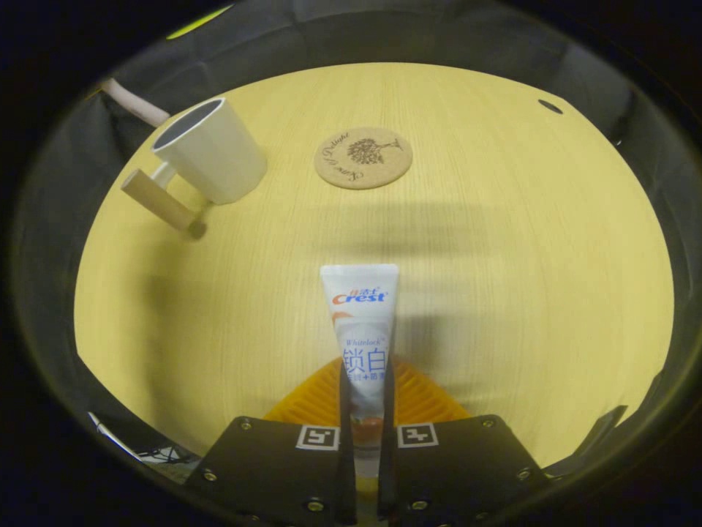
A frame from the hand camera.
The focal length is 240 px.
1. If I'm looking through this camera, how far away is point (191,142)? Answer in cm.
Estimated at 12.2 centimetres.
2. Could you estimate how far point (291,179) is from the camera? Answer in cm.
I'd say 21.5 centimetres.
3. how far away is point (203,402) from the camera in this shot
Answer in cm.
Maybe 15.7 centimetres.
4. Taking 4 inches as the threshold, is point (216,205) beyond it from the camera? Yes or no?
Yes.
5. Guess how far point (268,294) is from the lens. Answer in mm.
Estimated at 180 millimetres.
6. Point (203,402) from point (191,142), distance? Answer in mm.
About 260 millimetres apart.
